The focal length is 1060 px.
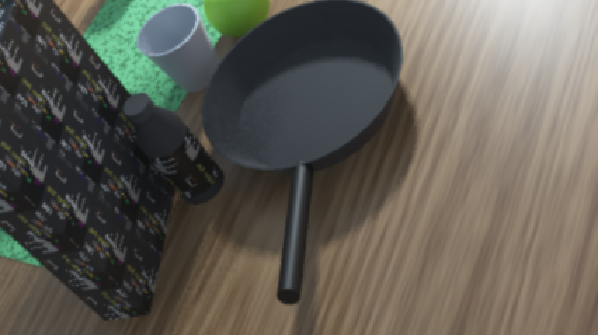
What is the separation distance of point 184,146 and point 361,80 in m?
0.213

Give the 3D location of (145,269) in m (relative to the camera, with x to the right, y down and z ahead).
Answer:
(-0.159, 0.106, 1.115)

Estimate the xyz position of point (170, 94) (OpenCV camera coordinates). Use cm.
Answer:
(-15.7, -8.9, 130.2)

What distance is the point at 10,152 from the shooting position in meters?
0.940

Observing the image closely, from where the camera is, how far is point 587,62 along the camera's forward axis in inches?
41.99

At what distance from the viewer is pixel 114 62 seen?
4.548 feet

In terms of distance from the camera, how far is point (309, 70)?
1.221m

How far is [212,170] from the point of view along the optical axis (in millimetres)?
1159

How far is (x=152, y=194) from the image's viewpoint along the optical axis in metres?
1.152

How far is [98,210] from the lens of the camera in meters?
1.053

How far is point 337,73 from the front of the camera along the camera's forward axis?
47.21 inches

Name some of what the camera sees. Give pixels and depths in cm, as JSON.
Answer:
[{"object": "box", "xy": [49, 147], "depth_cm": 99.4}, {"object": "bottle", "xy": [174, 150], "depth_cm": 110.8}, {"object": "pan", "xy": [303, 103], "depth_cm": 119.4}]

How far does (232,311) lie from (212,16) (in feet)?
1.258
